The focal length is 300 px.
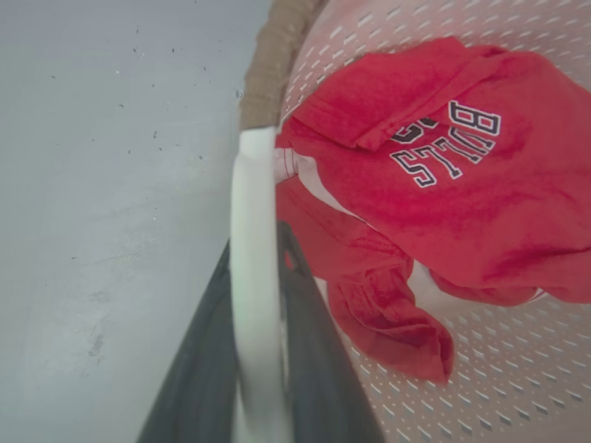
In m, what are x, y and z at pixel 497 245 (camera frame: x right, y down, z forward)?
(0.121, 0.014, 0.190)

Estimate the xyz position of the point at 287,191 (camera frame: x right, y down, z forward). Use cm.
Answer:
(-0.6, -2.1, 20.8)

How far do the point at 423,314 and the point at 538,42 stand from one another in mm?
196

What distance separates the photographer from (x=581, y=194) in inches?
7.32

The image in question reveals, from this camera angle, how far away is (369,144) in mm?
181

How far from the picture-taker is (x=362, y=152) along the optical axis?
18.6cm

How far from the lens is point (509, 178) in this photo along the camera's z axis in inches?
6.96

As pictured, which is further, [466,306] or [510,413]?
[466,306]

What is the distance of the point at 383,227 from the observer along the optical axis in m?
0.189

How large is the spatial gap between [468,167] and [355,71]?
84mm

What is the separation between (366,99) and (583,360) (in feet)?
0.794

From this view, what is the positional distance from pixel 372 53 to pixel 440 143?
6.5cm

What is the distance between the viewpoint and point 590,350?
228 mm

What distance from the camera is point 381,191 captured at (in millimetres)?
184

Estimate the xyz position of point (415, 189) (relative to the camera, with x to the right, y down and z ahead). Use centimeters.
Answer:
(6.8, -1.8, 17.8)

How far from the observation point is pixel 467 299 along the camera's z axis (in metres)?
0.264

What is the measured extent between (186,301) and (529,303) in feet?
0.945

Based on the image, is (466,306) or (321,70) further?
(466,306)

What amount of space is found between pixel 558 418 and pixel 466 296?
0.299 ft

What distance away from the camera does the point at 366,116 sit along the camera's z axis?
7.23 inches

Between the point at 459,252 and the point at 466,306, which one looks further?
the point at 466,306
